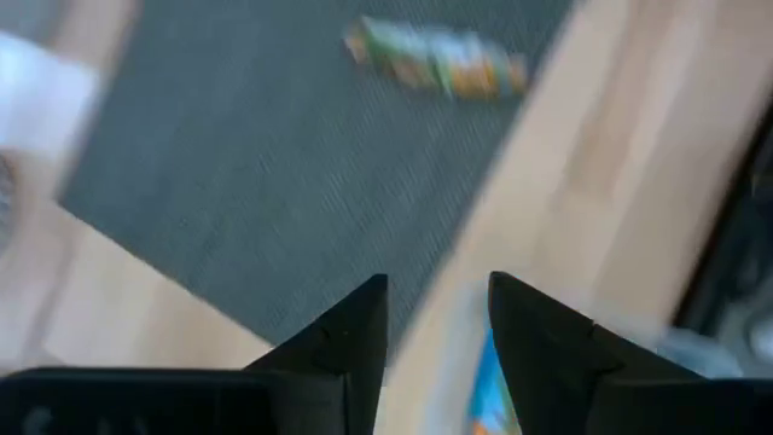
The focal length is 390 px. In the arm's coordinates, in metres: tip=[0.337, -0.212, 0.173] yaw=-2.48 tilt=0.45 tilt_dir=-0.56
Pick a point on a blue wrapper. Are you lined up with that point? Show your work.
Blue wrapper: pixel (490, 387)
Where the gripper would land: (445, 263)
Offset right in the picture ≈ 0.031 m
Offset up in the picture ≈ -0.087 m
Picture right, in the arm's axes = (cos(yaw), sin(yaw)) = (cos(-2.48), sin(-2.48)) = (-0.789, -0.614)
Picture up, in the arm's axes = (-sin(yaw), cos(yaw)) = (0.614, -0.789)
Move = offset right × picture right + offset up × picture up = 0.031 × (-0.789, -0.614) + (-0.087) × (0.614, -0.789) = (-0.078, 0.050) m
Goal = tip + move = (0.337, -0.212) + (-0.078, 0.050) = (0.259, -0.162) m
Length of the move = √((-0.078)² + 0.050²) = 0.093 m
Lined up (within 0.02 m)? 0.093 ≥ 0.02, so no
